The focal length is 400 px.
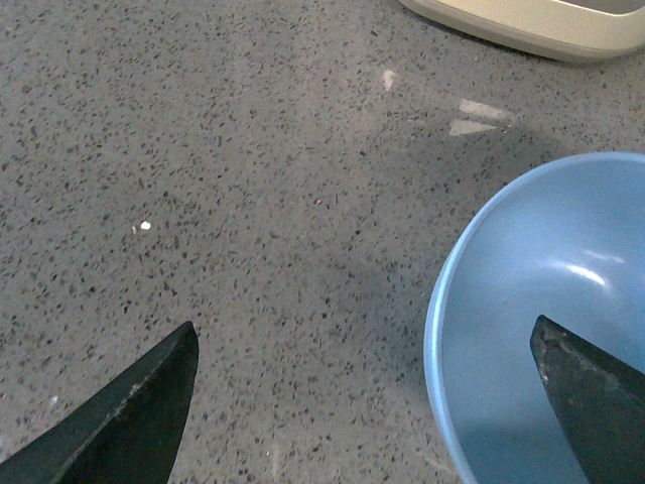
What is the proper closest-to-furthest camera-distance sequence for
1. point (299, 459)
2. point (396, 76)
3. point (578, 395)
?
point (578, 395) → point (299, 459) → point (396, 76)

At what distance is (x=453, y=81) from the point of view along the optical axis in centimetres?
20.1

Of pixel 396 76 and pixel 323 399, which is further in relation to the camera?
pixel 396 76

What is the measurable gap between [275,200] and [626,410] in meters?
0.139

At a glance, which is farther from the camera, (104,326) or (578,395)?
(104,326)

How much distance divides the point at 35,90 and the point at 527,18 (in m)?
0.221

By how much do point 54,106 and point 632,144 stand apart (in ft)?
0.911

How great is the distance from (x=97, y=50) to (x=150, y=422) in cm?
18.4

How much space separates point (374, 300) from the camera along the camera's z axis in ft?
0.557

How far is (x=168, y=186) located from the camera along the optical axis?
6.87 inches

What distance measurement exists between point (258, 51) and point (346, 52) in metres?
0.043

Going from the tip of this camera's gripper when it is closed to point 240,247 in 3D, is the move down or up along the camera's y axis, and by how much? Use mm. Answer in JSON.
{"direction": "up", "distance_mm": 21}

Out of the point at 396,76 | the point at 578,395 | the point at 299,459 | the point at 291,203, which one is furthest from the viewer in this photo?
the point at 396,76

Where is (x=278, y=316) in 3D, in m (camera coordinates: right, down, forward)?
(-0.018, 0.028, 0.165)

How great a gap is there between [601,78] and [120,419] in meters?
0.259

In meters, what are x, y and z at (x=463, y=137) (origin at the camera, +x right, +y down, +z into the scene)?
(0.068, -0.053, 0.194)

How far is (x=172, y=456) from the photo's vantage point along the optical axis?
88mm

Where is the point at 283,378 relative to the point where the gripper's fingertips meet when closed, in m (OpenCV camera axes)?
(-0.024, 0.030, 0.058)

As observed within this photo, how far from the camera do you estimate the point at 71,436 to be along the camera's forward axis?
0.207ft

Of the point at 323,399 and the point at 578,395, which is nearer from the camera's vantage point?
the point at 578,395

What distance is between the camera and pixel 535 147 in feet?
0.642

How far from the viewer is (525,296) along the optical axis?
170mm

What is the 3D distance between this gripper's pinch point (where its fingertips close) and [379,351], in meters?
0.068

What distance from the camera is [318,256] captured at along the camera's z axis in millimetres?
172

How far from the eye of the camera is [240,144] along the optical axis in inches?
7.18

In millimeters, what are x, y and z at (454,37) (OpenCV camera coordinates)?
(68, -109, 207)

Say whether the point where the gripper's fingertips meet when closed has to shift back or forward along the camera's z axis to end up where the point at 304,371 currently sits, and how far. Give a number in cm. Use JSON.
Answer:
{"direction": "forward", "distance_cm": 5.9}
